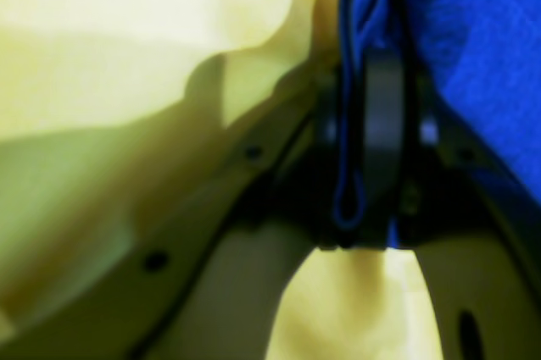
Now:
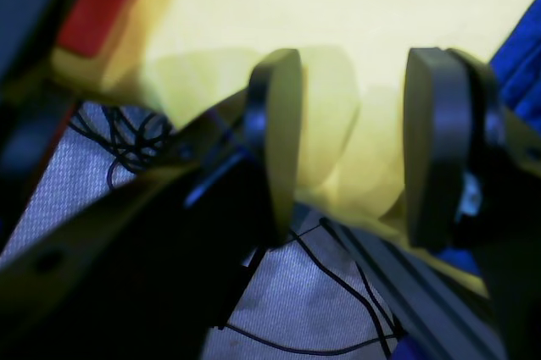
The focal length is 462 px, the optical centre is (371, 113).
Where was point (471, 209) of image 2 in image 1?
on the gripper
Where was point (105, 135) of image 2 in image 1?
out of view
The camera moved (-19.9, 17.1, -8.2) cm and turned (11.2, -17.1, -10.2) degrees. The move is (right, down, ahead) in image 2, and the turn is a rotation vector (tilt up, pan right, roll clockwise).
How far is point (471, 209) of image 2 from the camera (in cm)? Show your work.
Match in image 1: it moves with the camera, so can't triangulate
Depth ≈ 9.1 cm
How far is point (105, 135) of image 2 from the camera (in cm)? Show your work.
Match in image 1: out of view, so can't triangulate
Depth ≈ 73.7 cm
